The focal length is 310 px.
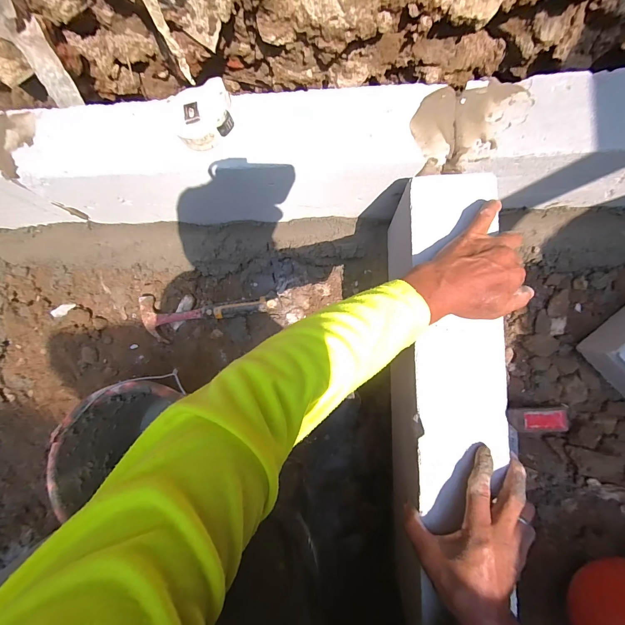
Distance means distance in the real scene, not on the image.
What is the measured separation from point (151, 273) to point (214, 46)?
41.6 centimetres

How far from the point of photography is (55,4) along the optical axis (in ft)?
1.227

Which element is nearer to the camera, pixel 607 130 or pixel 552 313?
pixel 607 130

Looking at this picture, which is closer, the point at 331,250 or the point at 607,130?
the point at 607,130

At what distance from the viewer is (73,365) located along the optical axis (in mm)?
634

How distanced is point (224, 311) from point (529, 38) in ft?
2.026

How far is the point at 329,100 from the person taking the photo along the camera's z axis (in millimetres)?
396

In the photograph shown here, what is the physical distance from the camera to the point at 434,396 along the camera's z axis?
0.364 m

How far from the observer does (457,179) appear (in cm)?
37.8

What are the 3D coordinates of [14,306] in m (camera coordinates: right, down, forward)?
(-0.621, -0.013, 0.650)

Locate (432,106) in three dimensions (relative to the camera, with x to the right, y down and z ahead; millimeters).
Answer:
(145, -248, 376)

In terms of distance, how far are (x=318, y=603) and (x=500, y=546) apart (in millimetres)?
385

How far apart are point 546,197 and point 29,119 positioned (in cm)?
75.6

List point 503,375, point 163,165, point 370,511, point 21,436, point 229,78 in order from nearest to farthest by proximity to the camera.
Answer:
point 503,375, point 163,165, point 229,78, point 370,511, point 21,436

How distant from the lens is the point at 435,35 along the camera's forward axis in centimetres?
39.9

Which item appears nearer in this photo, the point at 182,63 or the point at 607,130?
the point at 607,130

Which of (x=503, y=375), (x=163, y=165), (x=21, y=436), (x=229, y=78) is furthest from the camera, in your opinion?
(x=21, y=436)

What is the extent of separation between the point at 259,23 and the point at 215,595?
527 mm

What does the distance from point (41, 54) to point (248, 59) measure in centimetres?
25.3

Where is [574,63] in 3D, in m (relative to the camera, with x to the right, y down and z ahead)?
(0.344, -0.327, 0.410)

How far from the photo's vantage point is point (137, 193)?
47.1 cm

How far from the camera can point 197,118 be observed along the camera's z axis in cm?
37.1

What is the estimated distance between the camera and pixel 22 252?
63.9cm
